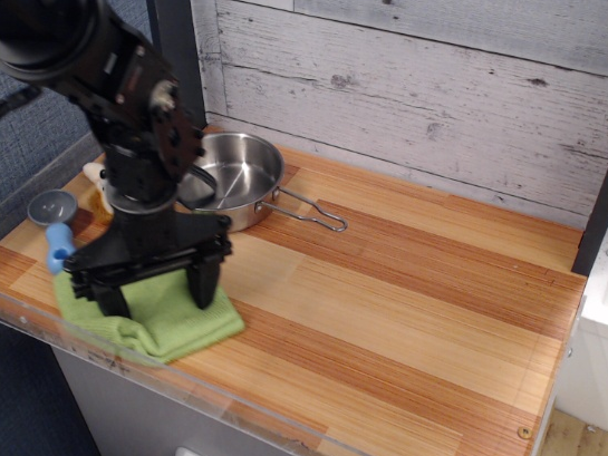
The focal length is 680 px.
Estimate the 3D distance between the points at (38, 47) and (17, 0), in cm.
3.2
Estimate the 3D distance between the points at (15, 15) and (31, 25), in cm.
0.7
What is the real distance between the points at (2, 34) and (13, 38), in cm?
0.4
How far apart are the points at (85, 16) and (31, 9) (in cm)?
2.6
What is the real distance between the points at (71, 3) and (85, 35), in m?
0.012
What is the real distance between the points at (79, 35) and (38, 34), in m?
0.014
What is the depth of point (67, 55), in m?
0.246
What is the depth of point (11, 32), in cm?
23.6
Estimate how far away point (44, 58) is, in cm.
24.4
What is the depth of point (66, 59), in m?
0.247
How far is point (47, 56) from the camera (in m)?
0.244
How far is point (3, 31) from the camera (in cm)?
23.6
